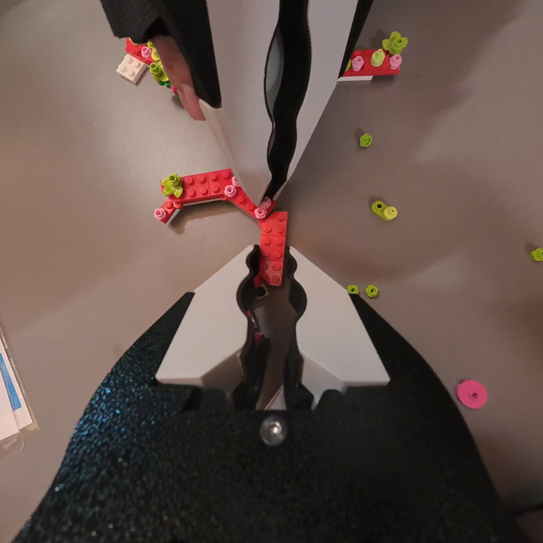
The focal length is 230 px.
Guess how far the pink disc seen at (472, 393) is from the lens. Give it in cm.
Roughly 13.7cm.
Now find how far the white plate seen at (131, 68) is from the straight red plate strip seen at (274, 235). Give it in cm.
I get 17.2cm.
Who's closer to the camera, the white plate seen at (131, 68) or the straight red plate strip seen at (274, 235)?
The closer one is the straight red plate strip.
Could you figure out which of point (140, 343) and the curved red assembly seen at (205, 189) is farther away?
The curved red assembly seen at (205, 189), I'd say.
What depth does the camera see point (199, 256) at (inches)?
Depth: 6.3in.
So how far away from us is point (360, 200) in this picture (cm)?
Roughly 15.5cm from the viewpoint.
